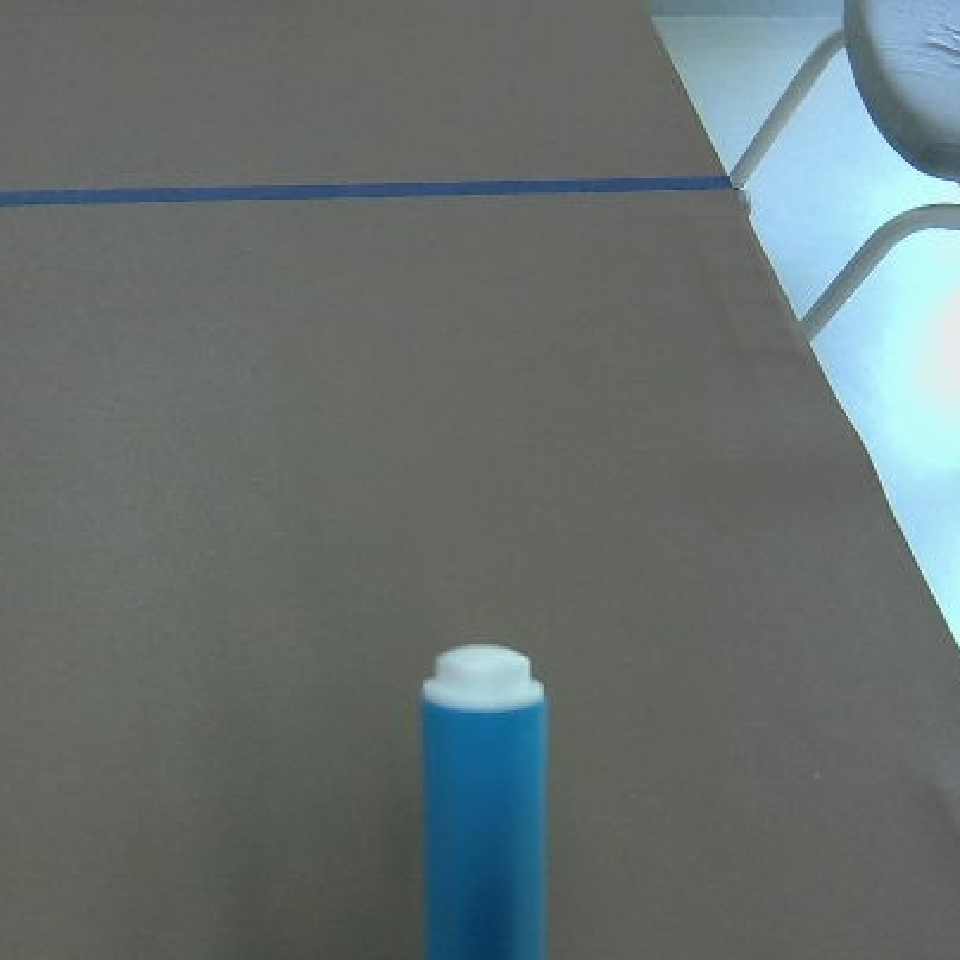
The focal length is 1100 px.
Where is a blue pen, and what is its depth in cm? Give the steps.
Location: (483, 699)
Edge pixels: (426, 893), (542, 893)
Apparent span = 542 - 426 = 116 px
Real span ≈ 2.1 cm
Distance from the camera = focal length · real span / apparent span = 1100 · 2.1 / 116 = 19.9 cm
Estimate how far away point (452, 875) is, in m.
0.196
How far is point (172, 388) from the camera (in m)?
0.462
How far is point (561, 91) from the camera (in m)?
0.605
